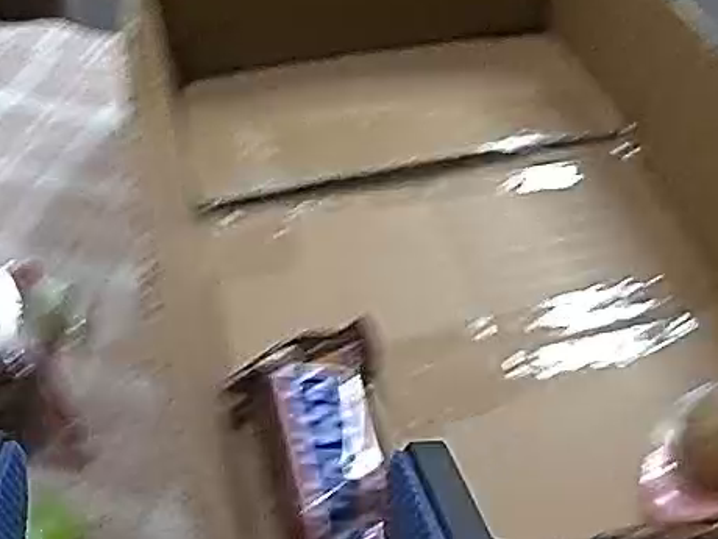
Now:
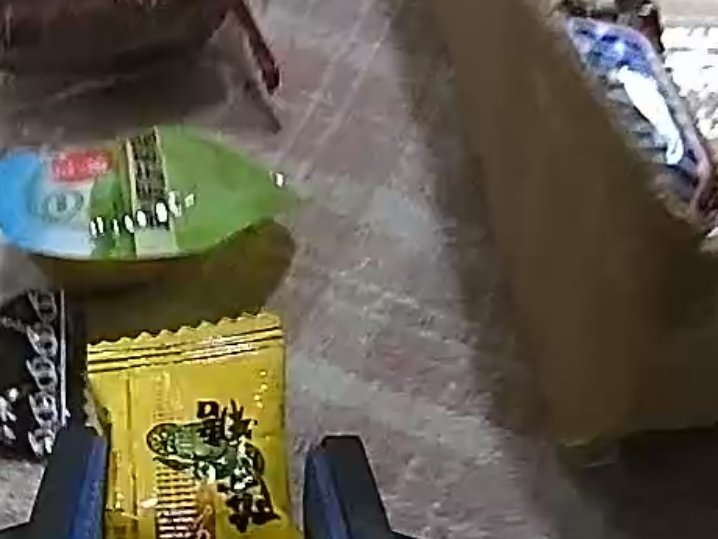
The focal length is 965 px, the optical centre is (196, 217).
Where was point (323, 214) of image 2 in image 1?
[114, 530]
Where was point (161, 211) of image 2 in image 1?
out of view
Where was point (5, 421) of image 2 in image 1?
out of view
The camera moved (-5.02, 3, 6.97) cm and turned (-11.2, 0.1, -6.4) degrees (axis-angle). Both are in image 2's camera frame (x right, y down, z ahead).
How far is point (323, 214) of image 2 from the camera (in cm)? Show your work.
Same point in image 1: (114, 530)
Lens distortion: too large to triangulate
Depth by eye ≈ 17.4 cm
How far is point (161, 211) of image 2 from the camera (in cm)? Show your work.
Same point in image 1: out of view, so can't triangulate
Depth by eye ≈ 15.2 cm
